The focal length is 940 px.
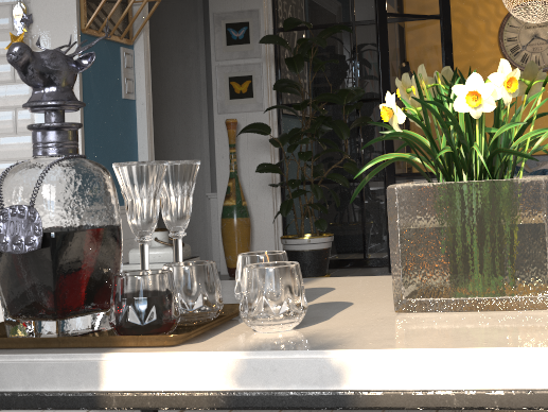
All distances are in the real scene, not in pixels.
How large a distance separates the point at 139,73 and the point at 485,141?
3.78 m

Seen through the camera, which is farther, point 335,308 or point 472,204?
point 335,308

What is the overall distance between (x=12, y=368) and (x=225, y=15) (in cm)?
598

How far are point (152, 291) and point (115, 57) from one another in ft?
12.1

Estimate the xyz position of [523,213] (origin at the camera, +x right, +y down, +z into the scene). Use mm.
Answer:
(323, 11, 1199)

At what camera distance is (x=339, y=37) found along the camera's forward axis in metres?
6.83

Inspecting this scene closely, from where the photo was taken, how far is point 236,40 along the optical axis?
22.7 ft

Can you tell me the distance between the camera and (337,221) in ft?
22.7

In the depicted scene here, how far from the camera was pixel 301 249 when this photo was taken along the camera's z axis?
6.17 meters

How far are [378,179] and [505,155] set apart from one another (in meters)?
5.56

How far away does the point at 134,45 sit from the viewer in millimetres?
4898

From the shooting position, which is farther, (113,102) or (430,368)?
(113,102)

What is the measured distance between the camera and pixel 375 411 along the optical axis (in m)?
2.79

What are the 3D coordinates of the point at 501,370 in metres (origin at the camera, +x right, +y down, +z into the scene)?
(0.24, 0.17, 0.99)

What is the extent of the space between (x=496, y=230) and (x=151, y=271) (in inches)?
17.7

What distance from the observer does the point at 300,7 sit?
22.7ft

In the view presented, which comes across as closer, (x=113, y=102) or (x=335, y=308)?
(x=335, y=308)

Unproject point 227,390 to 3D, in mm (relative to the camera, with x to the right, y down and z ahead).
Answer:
(-50, 205, 1085)

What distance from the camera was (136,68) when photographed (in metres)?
4.90

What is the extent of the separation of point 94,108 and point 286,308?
3.48 m

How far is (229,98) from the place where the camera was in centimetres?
695

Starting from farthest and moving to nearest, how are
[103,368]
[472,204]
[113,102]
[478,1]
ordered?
1. [478,1]
2. [113,102]
3. [472,204]
4. [103,368]

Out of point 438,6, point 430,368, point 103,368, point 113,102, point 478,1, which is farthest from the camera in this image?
point 478,1
